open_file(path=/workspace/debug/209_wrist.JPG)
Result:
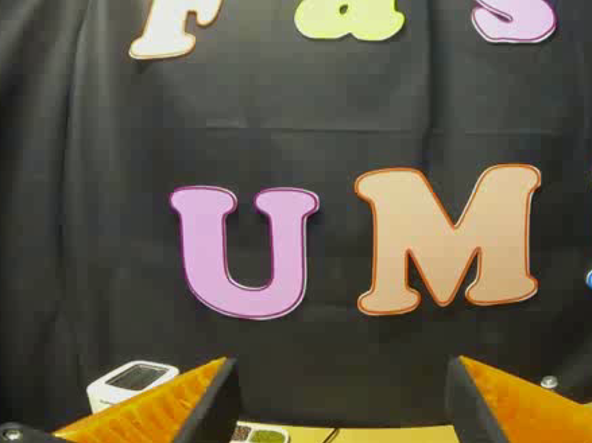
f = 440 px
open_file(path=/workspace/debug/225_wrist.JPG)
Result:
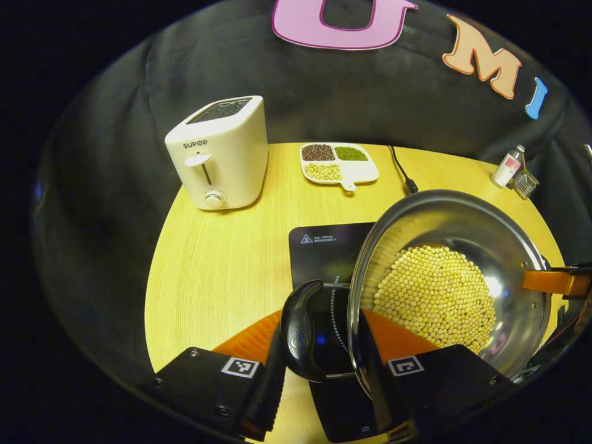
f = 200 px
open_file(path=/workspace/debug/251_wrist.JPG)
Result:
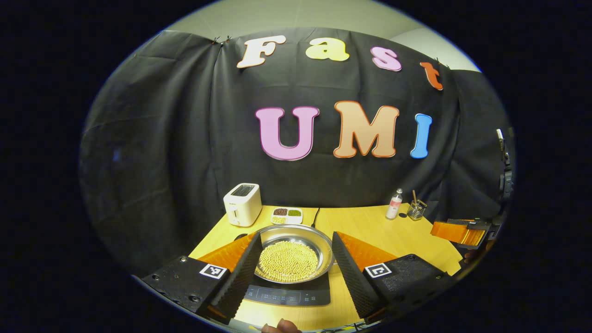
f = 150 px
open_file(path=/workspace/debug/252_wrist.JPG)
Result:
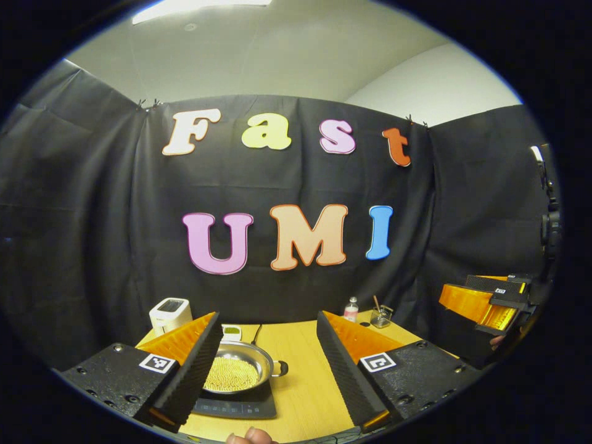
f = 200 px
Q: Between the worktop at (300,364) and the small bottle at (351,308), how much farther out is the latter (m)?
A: 0.218
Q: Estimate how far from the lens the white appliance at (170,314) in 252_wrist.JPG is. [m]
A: 0.540
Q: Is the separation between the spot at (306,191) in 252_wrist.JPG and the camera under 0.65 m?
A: no
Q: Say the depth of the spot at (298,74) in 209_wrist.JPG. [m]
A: 0.796
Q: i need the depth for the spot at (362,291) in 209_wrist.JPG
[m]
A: 0.788
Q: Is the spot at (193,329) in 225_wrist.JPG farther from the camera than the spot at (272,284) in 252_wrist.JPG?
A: no
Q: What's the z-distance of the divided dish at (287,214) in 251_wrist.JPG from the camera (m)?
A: 0.709
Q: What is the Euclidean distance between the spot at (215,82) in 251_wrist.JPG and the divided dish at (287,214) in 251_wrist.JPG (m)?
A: 0.934
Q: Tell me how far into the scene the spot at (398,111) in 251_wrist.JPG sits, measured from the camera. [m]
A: 0.566
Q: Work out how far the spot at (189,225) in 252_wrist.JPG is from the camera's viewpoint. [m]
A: 0.740
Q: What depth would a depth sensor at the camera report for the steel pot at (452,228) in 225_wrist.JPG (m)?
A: 0.180
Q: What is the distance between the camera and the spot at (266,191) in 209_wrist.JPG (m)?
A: 0.807
